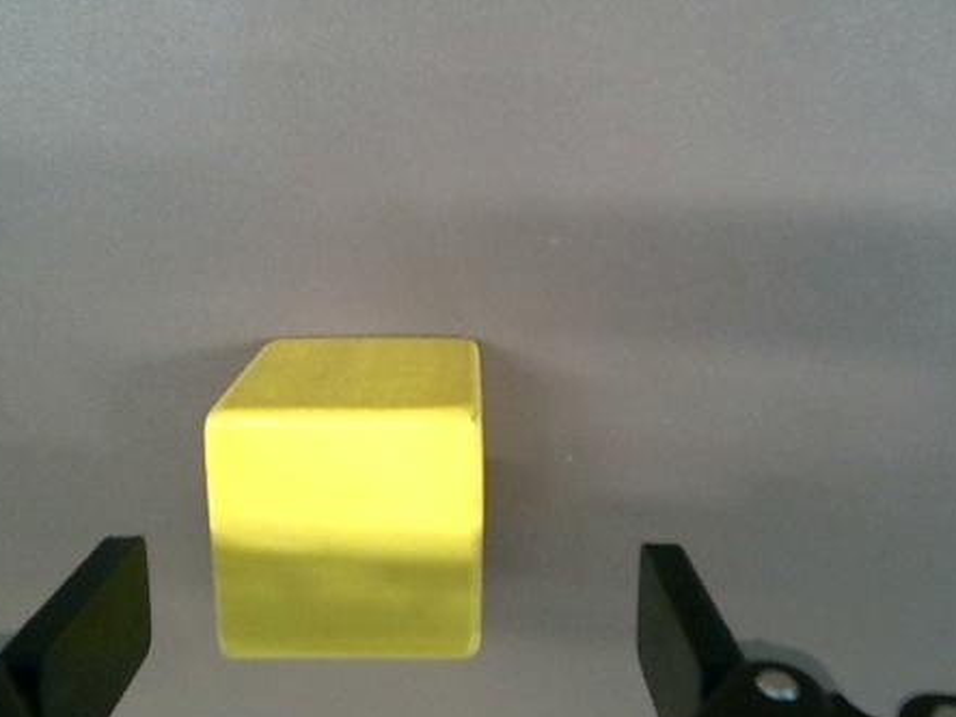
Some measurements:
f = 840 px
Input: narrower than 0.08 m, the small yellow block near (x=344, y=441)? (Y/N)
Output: Y
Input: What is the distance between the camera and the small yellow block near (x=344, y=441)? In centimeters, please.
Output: ~14.9 cm
